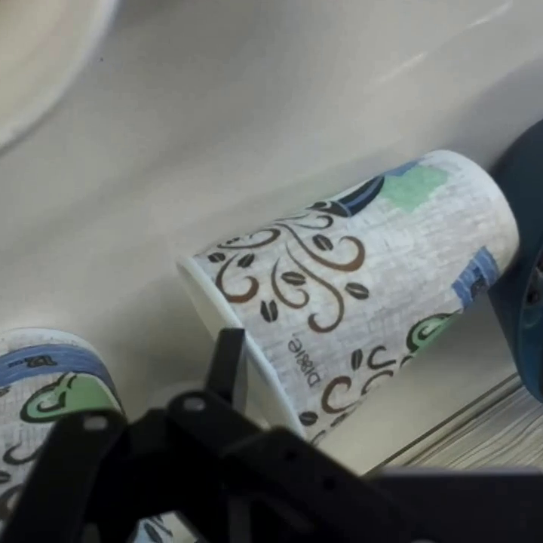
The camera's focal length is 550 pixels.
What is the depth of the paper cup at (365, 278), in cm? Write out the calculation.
Physical size ≈ 6.6 cm
Endpoints: (319, 201), (412, 357)
Apparent size = √((412 - 319)² + (357 - 201)²) = 182 px
Depth = focal length × physical size / apparent size = 550 × 6.6 / 182 = 19.9 cm
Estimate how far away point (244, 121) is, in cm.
21.4
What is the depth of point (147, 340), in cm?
24.4
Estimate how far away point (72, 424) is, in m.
0.106
